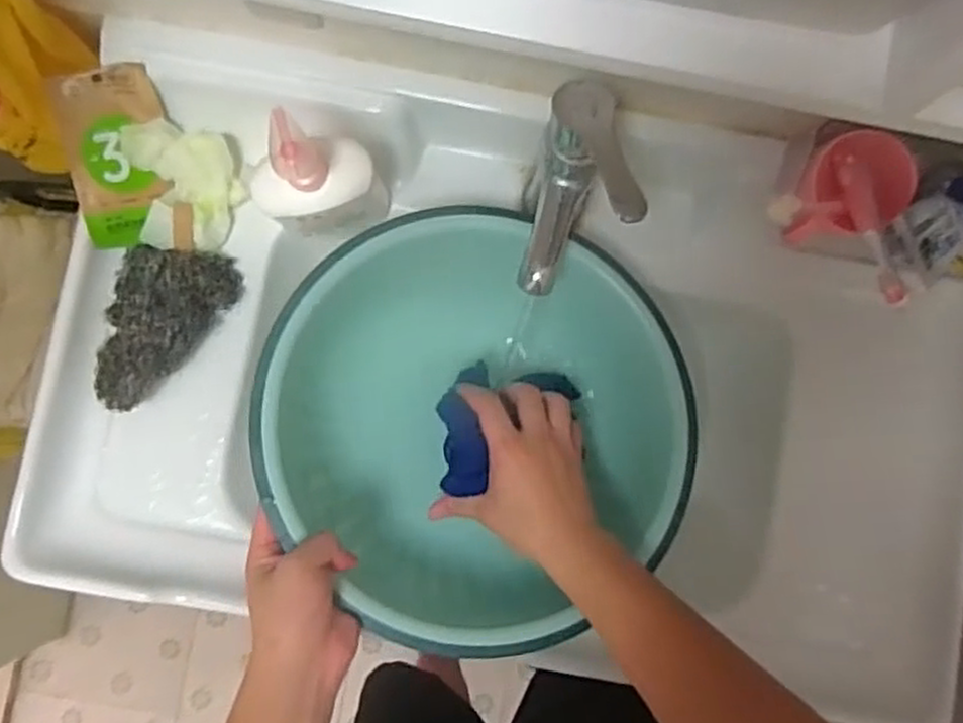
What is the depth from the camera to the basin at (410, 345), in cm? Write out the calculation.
Edge pixels: (472, 206), (472, 657)
Actual size across the view: about 37.3 cm
Apparent size = 657 - 206 = 451 px
Focal length: about 770 px
Distance from the camera = focal length * actual size / apparent size = 770 * 37.3 / 451 = 63.7 cm
